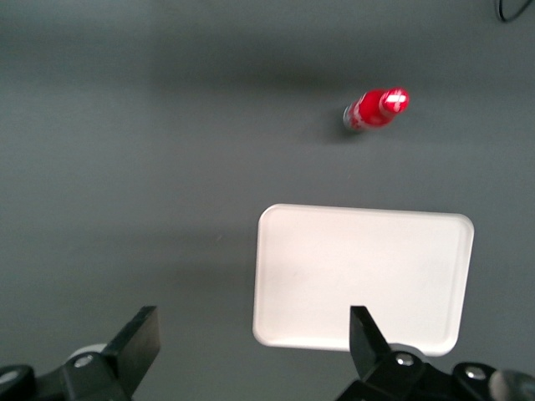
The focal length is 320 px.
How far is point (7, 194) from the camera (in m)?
0.56
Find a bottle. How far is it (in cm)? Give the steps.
Position in the image: (376, 109)
Endpoints: (373, 89), (379, 126)
Size in pixels = √((379 - 373)² + (126 - 89)²) = 37 px
Actual size ≈ 4.9 cm
Distance from the camera = focal length × actual size / size in pixels = 320 × 4.9 / 37 = 42.4 cm
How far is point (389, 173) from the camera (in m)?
0.56
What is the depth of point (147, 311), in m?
0.14
